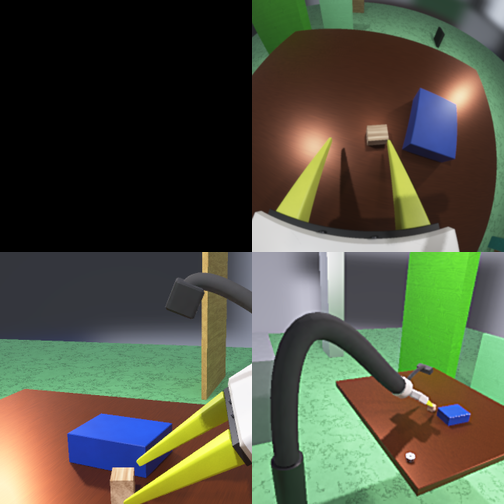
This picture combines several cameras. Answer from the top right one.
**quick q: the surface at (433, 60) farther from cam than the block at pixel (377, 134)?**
yes

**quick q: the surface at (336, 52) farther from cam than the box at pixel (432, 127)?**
yes

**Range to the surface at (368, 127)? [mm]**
approx. 168 millimetres

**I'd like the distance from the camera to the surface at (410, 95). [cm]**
approx. 23.2 centimetres

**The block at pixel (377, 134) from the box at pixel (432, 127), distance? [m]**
approx. 0.080 metres

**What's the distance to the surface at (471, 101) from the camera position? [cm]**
approx. 25.8 centimetres

